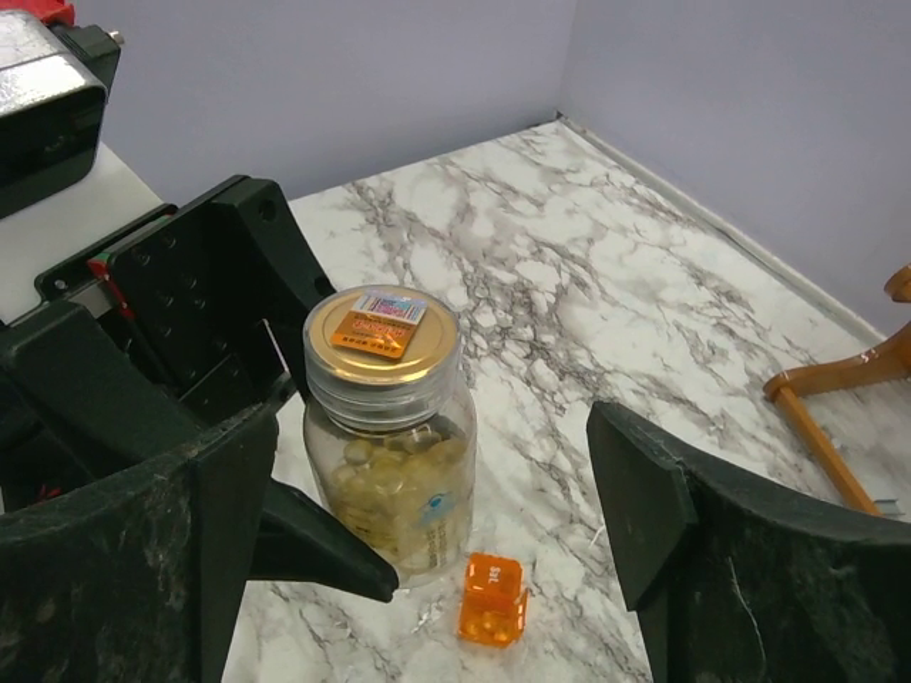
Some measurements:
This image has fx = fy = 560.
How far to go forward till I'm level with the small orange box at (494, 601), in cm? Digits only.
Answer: 2.9
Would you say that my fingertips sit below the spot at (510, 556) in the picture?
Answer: no
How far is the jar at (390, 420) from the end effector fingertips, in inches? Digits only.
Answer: 0.6
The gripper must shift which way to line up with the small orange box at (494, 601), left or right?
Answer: right
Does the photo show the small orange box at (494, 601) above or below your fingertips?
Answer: below
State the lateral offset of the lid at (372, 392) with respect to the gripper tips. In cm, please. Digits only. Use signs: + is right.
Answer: -1.3
